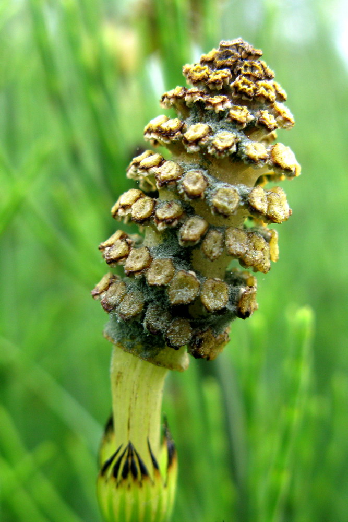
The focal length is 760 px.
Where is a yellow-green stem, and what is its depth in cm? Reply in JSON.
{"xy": [137, 402], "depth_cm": 6.4}
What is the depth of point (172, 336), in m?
0.058
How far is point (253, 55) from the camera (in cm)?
6.0
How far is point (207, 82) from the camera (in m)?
0.059
